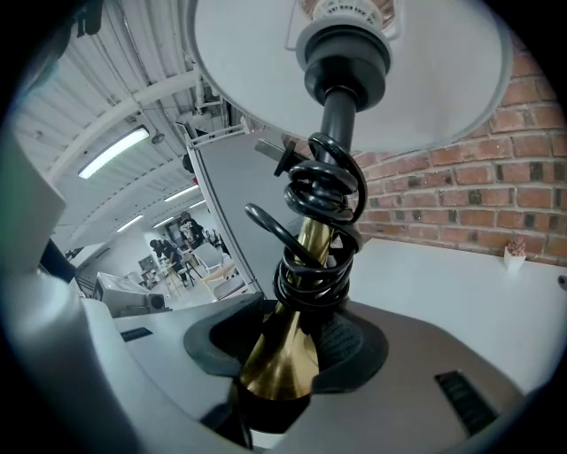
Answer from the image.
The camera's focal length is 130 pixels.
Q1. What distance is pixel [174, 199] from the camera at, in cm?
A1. About 317.5 cm.

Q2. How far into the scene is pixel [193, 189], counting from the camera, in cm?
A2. About 339.3 cm.

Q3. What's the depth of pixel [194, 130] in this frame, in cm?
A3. About 143.5 cm.

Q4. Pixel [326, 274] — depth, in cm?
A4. About 7.2 cm.

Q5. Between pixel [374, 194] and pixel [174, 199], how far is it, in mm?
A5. About 4542 mm.

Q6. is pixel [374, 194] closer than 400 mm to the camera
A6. Nope.

